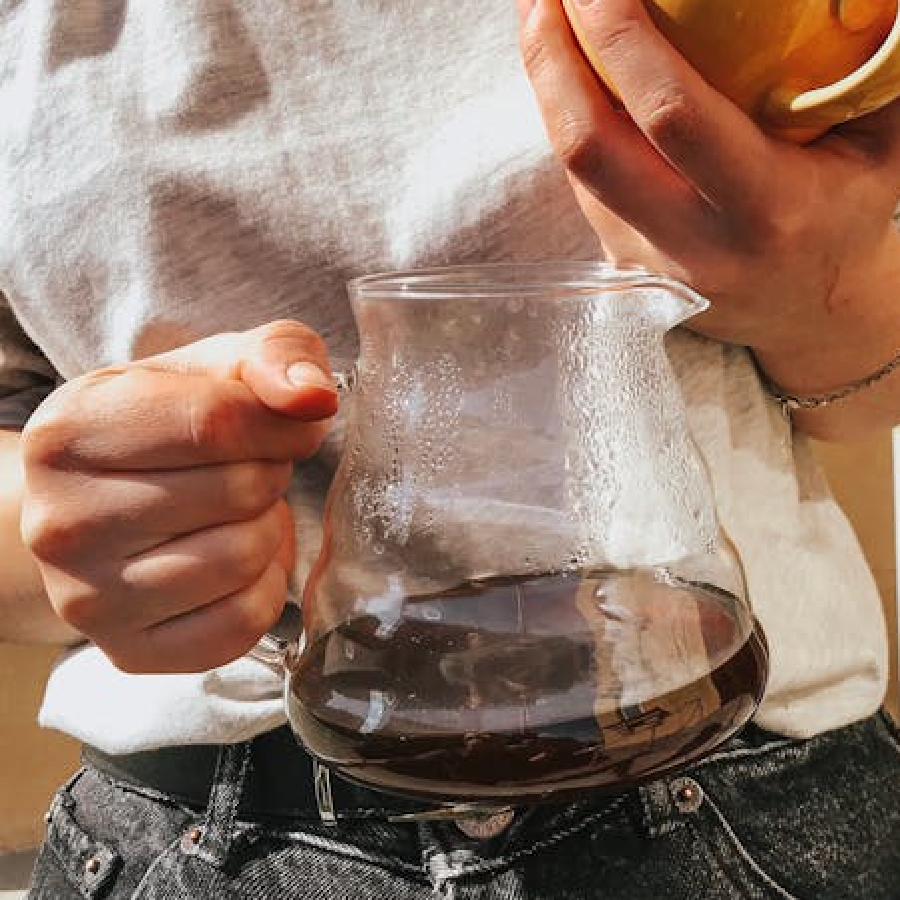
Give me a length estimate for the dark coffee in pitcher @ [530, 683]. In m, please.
Roughly 0.123 m.
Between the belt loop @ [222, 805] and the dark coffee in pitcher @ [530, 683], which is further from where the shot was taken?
It's the belt loop.
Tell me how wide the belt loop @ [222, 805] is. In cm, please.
About 1.0 cm across.
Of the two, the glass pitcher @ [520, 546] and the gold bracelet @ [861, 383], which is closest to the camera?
The glass pitcher is closer to the camera.
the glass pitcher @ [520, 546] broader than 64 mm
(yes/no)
yes
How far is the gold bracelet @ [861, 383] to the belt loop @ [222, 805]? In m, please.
Looks like 0.243 m.
